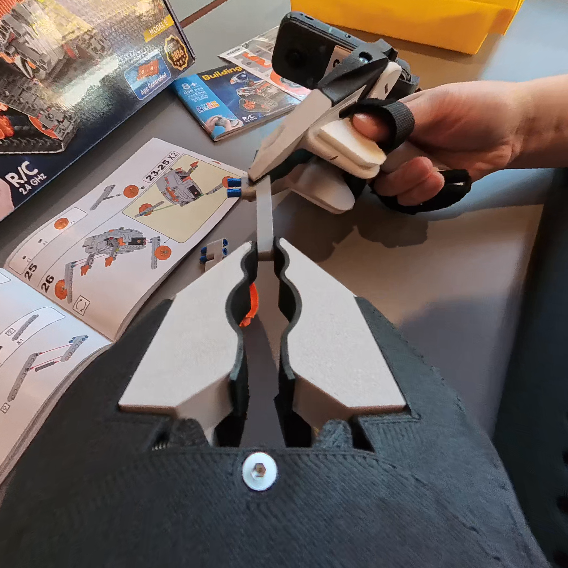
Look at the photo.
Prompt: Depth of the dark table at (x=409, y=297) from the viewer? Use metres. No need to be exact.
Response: roughly 0.22 metres

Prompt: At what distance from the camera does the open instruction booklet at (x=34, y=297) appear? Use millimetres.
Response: roughly 204 millimetres

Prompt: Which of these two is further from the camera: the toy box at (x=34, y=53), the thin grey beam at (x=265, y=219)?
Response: the toy box

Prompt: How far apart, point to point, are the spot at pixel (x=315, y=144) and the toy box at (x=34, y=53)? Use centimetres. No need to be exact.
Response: roughly 24 centimetres

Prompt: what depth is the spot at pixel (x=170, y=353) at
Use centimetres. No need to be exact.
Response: roughly 8 centimetres

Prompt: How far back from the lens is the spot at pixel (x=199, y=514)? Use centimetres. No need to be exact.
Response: roughly 5 centimetres

